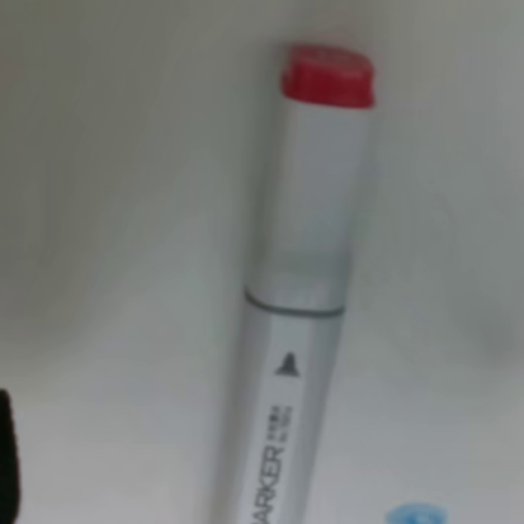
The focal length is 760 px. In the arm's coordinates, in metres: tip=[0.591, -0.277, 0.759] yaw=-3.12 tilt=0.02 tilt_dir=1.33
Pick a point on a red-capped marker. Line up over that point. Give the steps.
Red-capped marker: pixel (298, 301)
Going straight down, the gripper lands at: (293, 373)
Gap right in the image ≈ 0.000 m
Gap up in the image ≈ 0.014 m
Image right, in the arm's axes = (cos(yaw), sin(yaw)) = (cos(-3.12), sin(-3.12)) = (-1.000, -0.022)
Image up, in the arm's axes = (-sin(yaw), cos(yaw)) = (0.022, -1.000)
Move = gap right * image right + gap up * image up = 0.000 * (-1.000, -0.022) + 0.014 * (0.022, -1.000) = (0.000, -0.014) m
Target = tip + move = (0.591, -0.277) + (0.000, -0.014) = (0.591, -0.291) m
Length of the move = sqrt(0.000^2 + (-0.014)^2) = 0.014 m
Lined up before the move (within 0.02 m)? 0.014 < 0.02, so yes
